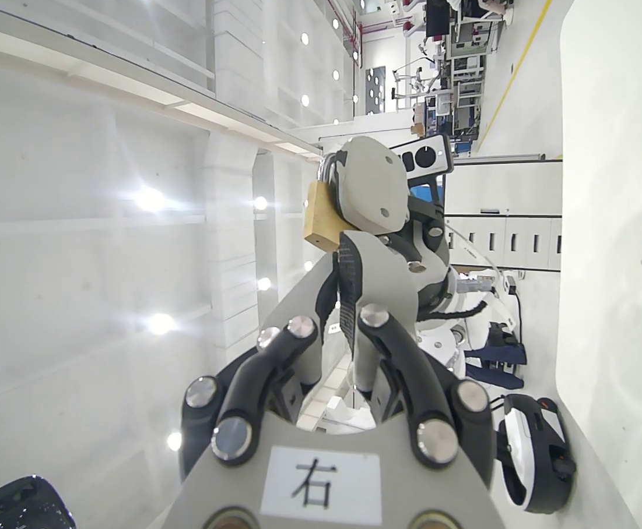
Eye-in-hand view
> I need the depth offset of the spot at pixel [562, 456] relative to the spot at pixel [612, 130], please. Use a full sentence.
Along the optical axis, the spot at pixel [562, 456] is offset behind the spot at pixel [612, 130] by 1.43 meters.
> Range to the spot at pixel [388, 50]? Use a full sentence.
The range from the camera to the spot at pixel [388, 50] is 6.02 meters.
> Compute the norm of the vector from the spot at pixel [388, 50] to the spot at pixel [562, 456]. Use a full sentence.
As the crow flies, the spot at pixel [388, 50] to the spot at pixel [562, 456] is 7.61 meters.
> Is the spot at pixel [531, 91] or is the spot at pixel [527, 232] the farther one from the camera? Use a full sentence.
Of the spot at pixel [531, 91] and the spot at pixel [527, 232], the camera is farther from the spot at pixel [531, 91].
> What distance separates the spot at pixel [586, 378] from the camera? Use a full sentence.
The spot at pixel [586, 378] appears at a camera distance of 0.36 meters.
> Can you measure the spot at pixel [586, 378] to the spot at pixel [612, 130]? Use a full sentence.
The segment joining the spot at pixel [586, 378] and the spot at pixel [612, 130] has a length of 0.32 meters.
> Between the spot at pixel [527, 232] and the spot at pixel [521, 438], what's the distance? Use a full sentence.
The spot at pixel [527, 232] and the spot at pixel [521, 438] are 1.45 meters apart.
